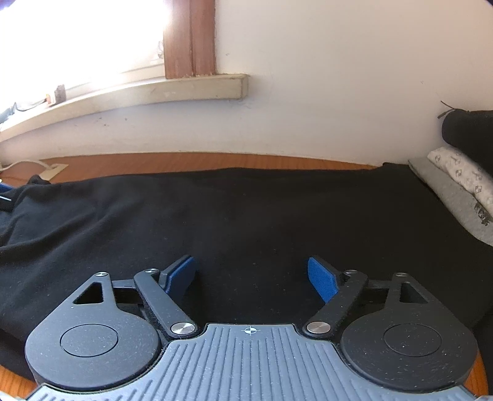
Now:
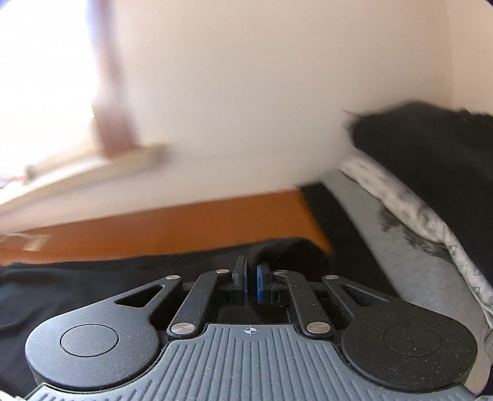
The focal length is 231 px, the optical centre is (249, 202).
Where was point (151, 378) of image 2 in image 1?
on the gripper
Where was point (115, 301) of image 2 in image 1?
on the gripper
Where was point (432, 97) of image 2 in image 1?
out of view
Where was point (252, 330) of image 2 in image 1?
on the gripper
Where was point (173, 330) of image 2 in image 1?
on the gripper
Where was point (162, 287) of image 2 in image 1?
on the gripper
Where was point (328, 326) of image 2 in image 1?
on the gripper
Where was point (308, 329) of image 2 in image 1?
on the gripper
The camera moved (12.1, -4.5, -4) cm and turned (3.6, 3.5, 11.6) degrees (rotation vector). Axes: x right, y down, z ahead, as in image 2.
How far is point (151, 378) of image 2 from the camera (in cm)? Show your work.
In image 1: it moves with the camera, so can't triangulate
Depth by eye ≈ 3.7 cm
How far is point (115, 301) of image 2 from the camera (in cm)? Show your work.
In image 1: it moves with the camera, so can't triangulate
Depth by eye ≈ 6.2 cm
